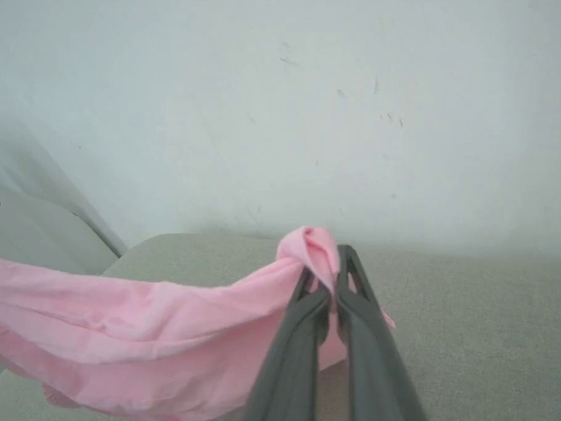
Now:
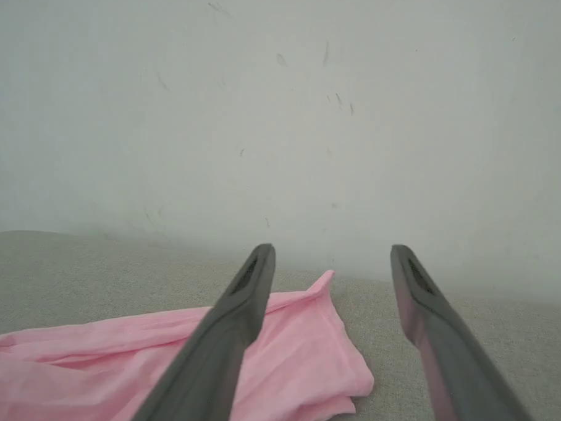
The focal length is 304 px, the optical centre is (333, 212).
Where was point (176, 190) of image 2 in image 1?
[269, 191]
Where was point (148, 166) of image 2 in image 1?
[247, 176]
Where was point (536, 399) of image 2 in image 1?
[546, 338]
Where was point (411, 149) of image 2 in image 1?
[453, 150]
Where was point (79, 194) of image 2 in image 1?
[197, 198]
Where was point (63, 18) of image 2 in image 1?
[173, 77]
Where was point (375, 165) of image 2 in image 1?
[424, 165]
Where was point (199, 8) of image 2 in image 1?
[275, 63]
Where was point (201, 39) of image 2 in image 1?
[279, 84]
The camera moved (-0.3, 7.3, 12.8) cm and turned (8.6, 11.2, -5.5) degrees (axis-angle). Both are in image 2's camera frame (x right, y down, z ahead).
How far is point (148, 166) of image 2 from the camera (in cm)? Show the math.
Match in image 1: (247, 176)
Lens distortion: small
With the camera's turn undone = (247, 176) rotated by (-8.6, -11.2, 5.5) degrees = (181, 209)
Parallax in y = 209 - 166 = 43 px
Pixels from centre = 209 - 212 = -3 px
Depth = (focal length · move down - pixels from centre · move ahead) / parallax = (304 · 7.3 - (-3) · 12.8) / 43 = (2219.2 - (-38.4)) / 43 = 2257.6 / 43 = 52.5 cm
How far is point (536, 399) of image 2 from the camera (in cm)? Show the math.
Match in image 1: (546, 338)
Lens distortion: too large to triangulate
Estimated depth ≈ 25.4 cm
